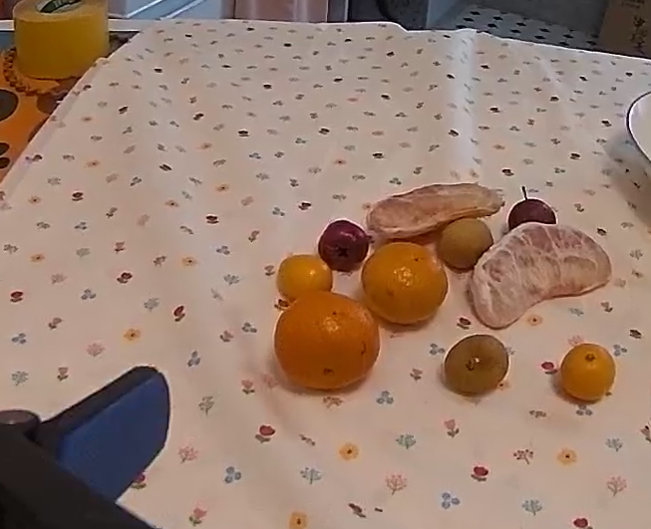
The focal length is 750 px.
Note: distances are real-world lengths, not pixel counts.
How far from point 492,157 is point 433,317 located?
16.7 centimetres

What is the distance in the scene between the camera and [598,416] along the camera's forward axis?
310 millimetres

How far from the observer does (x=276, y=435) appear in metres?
0.289

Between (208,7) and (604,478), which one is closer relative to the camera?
(604,478)

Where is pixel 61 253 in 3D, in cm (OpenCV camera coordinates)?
(-14.0, -0.4, 37.6)

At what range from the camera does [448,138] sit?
479 millimetres

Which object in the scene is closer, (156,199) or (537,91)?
(156,199)

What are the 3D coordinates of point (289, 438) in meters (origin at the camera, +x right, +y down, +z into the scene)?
(-0.015, 0.069, 0.289)

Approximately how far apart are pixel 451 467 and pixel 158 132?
0.935ft

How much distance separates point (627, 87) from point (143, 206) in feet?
1.404

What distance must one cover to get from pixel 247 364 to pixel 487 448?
4.21 inches

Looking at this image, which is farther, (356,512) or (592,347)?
(592,347)

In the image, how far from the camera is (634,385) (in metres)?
0.323

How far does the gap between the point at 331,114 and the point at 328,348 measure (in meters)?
0.255

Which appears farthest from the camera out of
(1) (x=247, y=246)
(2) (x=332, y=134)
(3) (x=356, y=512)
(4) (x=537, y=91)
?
(4) (x=537, y=91)

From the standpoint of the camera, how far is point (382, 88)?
1.824ft

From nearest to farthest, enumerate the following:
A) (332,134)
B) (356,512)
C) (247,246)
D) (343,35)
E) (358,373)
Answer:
(356,512)
(358,373)
(247,246)
(332,134)
(343,35)

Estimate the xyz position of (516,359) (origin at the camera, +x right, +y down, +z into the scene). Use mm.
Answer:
(88, 45, 337)

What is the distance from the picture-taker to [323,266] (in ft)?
1.172

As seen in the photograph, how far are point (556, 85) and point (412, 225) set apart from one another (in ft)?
0.906

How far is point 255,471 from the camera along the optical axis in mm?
280

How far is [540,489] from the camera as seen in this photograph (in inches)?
10.93

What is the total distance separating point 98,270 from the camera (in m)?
0.368
